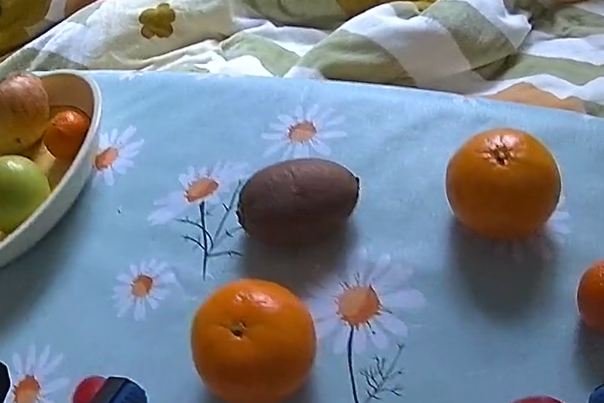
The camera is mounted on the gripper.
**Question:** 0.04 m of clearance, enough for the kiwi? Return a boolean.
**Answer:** false

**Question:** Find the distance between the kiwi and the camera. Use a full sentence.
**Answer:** From the lens, the kiwi is about 0.266 m away.

